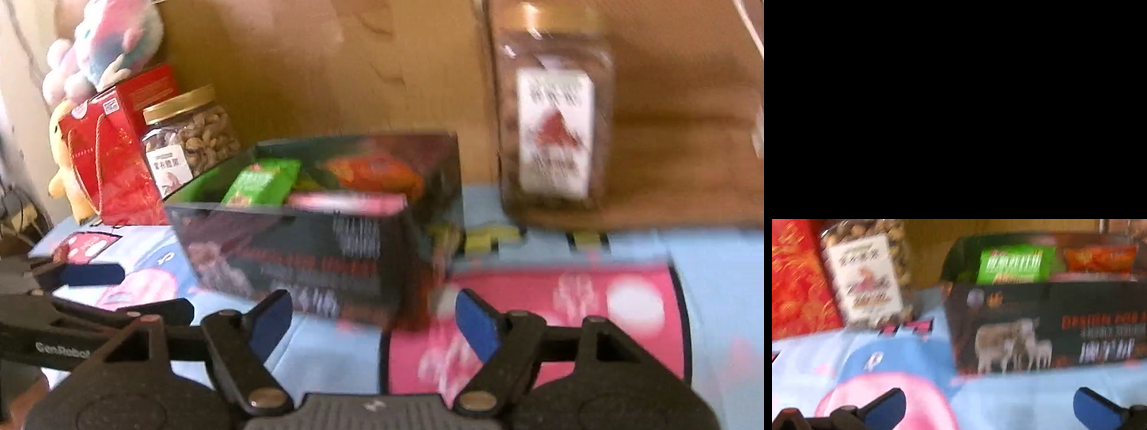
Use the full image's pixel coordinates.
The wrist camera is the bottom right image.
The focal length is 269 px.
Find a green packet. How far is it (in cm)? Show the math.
Pixel: (1012, 263)
Edge pixels: (980, 265), (1053, 262)
Apparent span = √((1053 − 980)² + (265 − 262)²) = 73 px
Physical span ≈ 6.5 cm
Depth = focal length × physical span ÷ apparent span = 269 × 6.5 ÷ 73 = 24.0 cm
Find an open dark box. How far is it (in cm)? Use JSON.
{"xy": [1065, 321], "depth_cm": 18.9}
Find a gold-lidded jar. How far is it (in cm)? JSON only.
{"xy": [867, 257], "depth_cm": 23.4}
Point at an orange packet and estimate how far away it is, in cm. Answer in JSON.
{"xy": [1097, 258], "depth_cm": 24.1}
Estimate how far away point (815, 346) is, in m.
0.26
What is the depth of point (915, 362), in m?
0.23
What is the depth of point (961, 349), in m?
0.20
